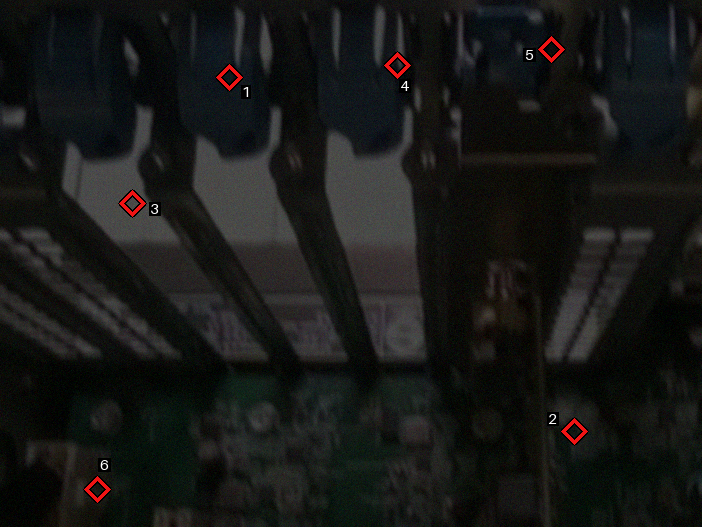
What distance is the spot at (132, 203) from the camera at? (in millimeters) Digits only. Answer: 266
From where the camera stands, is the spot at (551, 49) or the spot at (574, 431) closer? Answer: spot at (551, 49)
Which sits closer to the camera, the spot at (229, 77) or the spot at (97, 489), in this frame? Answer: spot at (229, 77)
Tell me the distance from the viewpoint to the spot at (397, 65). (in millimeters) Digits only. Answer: 130
